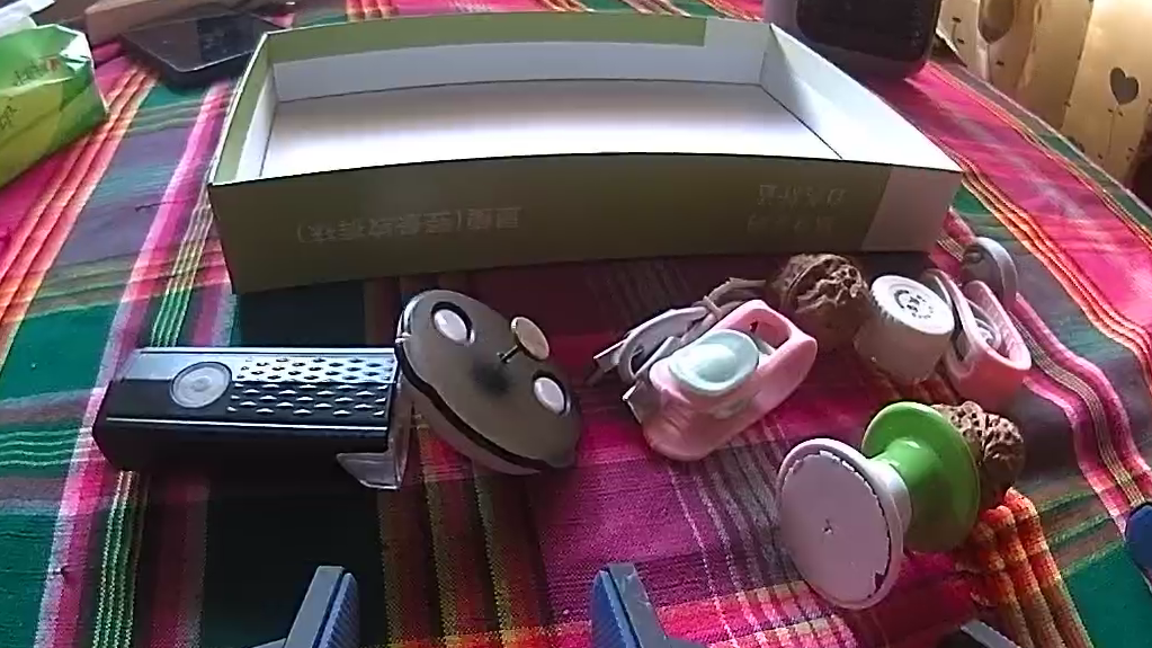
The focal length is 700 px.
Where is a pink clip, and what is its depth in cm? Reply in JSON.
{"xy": [734, 373], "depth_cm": 13.7}
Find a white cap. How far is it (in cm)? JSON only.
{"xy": [903, 333], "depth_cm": 15.7}
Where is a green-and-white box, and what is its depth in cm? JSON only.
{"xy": [597, 124], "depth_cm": 26.2}
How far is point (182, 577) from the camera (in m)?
0.129
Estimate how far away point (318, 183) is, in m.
0.166
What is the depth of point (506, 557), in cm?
13.3
